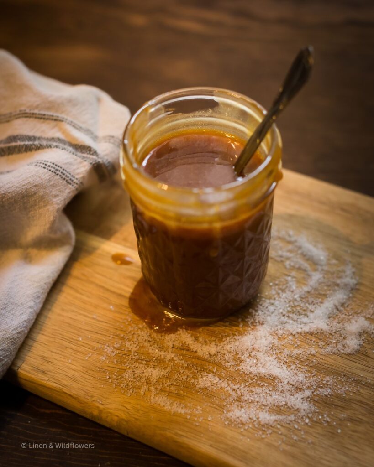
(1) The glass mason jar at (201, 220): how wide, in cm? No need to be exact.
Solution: 7 centimetres
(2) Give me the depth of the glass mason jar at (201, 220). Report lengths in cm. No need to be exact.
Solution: 35 centimetres
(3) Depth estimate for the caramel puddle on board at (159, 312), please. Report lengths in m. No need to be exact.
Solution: 0.41 metres
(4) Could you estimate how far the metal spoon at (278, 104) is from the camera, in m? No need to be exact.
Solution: 0.34 metres
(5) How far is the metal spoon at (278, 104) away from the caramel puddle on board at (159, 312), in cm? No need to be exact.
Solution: 13 centimetres
